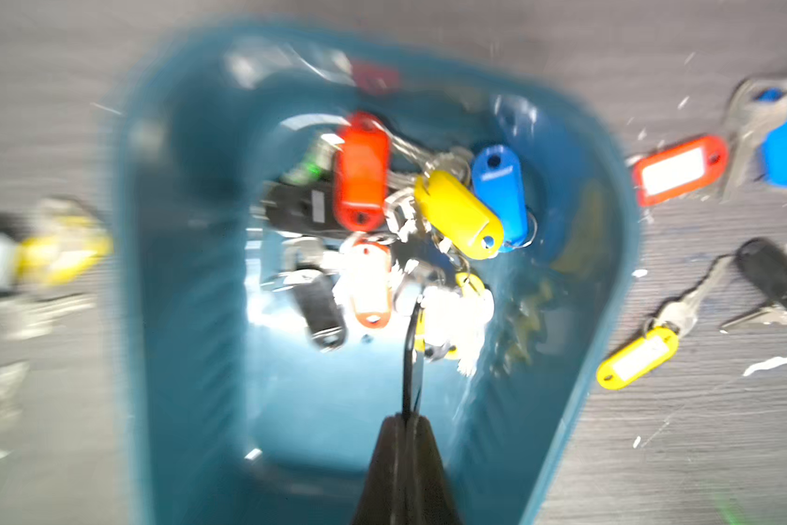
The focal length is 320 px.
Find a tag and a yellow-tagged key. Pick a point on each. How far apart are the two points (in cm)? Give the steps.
Tag: pixel (687, 167), depth ≈ 15.4 cm
Yellow-tagged key: pixel (652, 348), depth ≈ 18.1 cm
Offset across the image ≈ 9.0 cm
Depth offset = 18.1 - 15.4 = 2.7 cm
Straight-line distance = sqrt(offset across the image^2 + depth offset^2) = sqrt(9.0^2 + 2.7^2) = 9.4 cm
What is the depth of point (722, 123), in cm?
15.2
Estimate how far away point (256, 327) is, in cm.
18.0
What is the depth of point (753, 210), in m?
0.164
